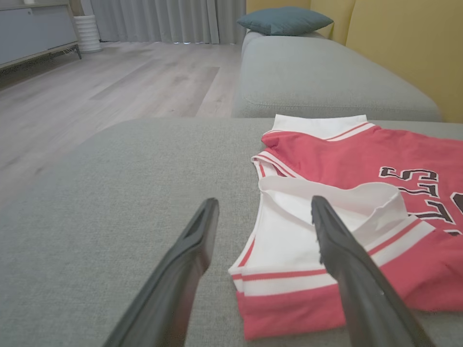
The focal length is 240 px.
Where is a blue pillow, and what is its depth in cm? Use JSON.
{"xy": [290, 20], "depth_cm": 142.5}
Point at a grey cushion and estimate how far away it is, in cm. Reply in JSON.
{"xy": [54, 265], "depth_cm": 18.0}
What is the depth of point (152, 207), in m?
0.227
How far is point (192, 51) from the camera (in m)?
2.709
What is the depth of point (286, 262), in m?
0.165
